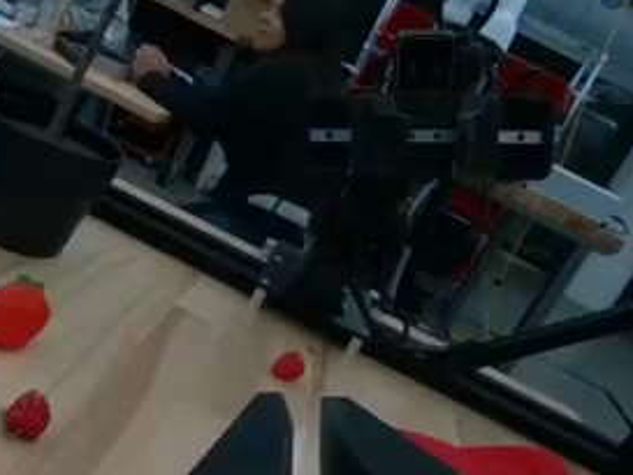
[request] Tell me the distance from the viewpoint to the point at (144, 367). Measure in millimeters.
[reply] About 513 mm.
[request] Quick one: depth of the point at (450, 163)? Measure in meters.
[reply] About 0.598 m.
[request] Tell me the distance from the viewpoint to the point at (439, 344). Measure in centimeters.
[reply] About 80.3 cm.
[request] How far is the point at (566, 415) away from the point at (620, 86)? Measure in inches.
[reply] About 184.6 in.
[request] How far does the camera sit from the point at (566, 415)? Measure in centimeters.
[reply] About 83.0 cm.
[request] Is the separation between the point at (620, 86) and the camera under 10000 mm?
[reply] Yes.
